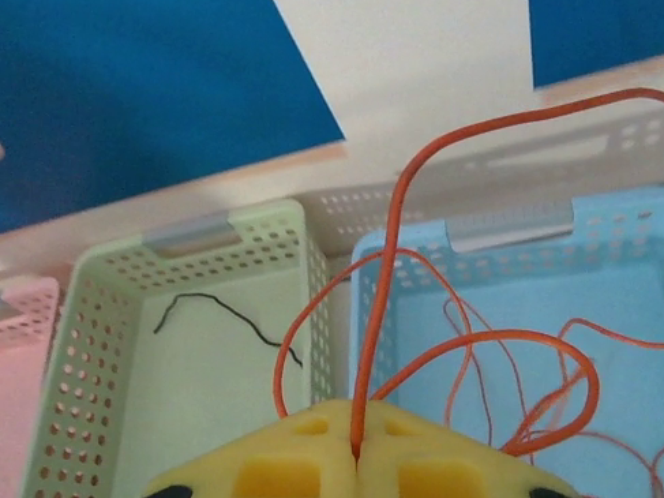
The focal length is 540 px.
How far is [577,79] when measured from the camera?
0.317 m

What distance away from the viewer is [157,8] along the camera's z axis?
0.883ft

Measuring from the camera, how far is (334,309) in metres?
0.440

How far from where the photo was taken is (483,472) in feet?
0.223

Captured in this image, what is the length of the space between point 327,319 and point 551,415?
6.92 inches

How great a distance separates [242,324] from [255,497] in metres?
0.399

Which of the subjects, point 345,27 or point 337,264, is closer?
point 345,27

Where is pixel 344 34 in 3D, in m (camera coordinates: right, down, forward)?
(0.007, -0.116, 0.286)

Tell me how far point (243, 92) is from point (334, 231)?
0.164 meters

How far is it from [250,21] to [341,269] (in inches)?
9.36

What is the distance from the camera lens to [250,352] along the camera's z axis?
17.70 inches

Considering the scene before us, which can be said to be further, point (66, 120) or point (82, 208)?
point (82, 208)

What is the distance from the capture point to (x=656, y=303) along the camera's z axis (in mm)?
353

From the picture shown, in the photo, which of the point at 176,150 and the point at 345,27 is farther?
the point at 176,150

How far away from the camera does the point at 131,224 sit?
0.435 m

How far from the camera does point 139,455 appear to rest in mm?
440

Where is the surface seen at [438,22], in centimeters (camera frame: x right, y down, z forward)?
(5.7, -12.1, 28.0)
